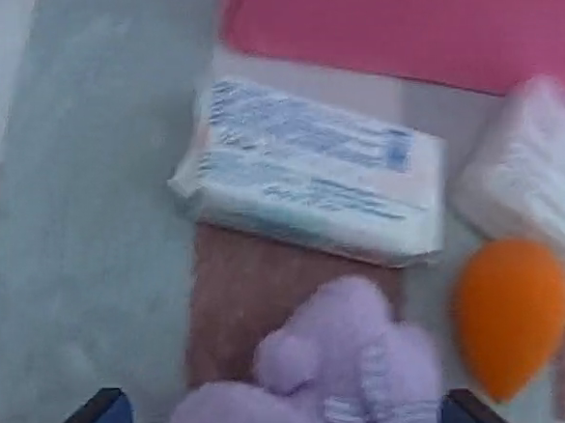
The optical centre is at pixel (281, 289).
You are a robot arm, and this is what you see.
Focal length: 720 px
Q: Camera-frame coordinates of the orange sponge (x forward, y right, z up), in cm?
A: [21.9, 7.3, -2.5]
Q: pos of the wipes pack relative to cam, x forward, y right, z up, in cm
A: [21.9, 1.0, 2.1]
